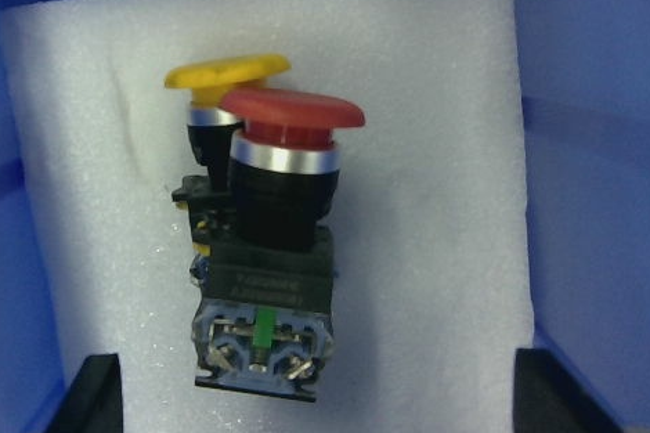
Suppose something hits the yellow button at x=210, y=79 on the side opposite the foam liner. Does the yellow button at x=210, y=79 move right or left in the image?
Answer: Right.
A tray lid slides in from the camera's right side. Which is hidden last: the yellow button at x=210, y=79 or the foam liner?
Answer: The yellow button.
